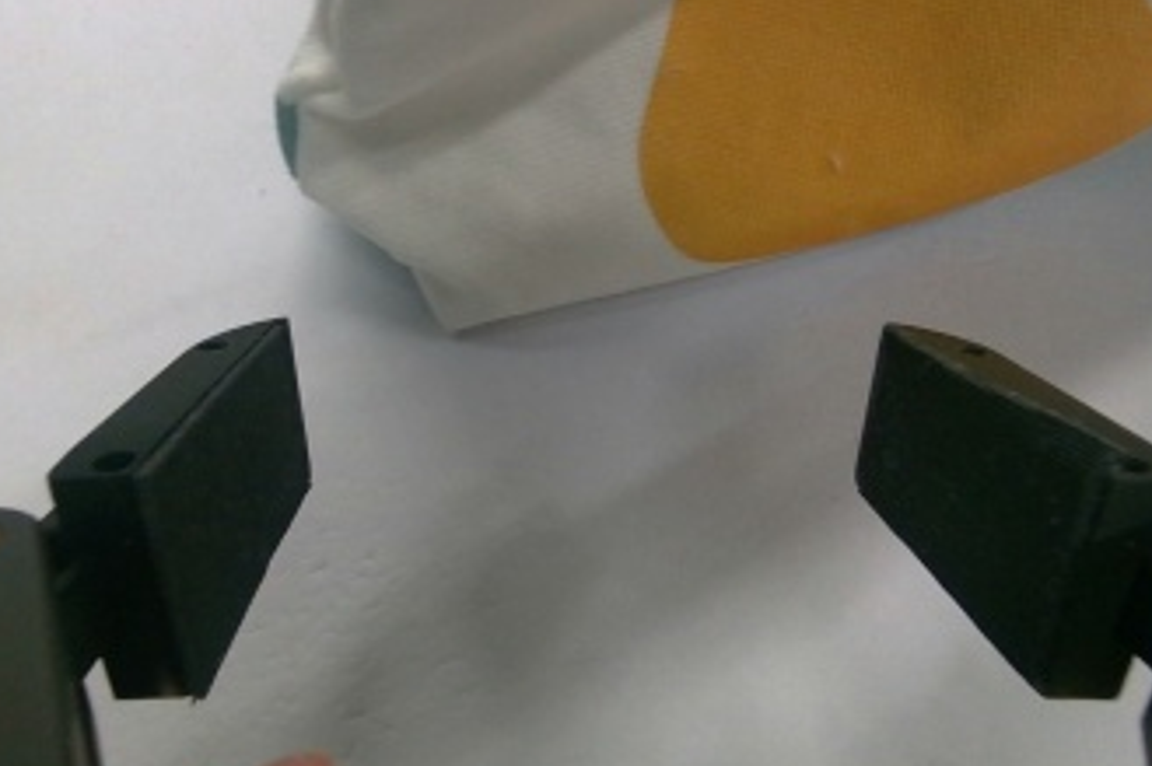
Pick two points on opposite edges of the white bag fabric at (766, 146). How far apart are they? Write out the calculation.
True span ~ 15.0 cm
Edge pixels: (285, 146), (1108, 146)
Span in pixels = 1108 - 285 = 823 px
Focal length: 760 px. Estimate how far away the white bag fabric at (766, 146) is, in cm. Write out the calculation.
Distance = focal length * true span / span in pixels = 760 * 15.0 / 823 = 13.9 cm
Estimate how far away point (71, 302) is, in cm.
17.1
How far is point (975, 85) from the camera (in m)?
0.126
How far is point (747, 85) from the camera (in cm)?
12.7
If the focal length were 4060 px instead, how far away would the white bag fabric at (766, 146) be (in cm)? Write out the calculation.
Distance = focal length * true span / span in pixels = 4060 * 15.0 / 823 = 74.0 cm
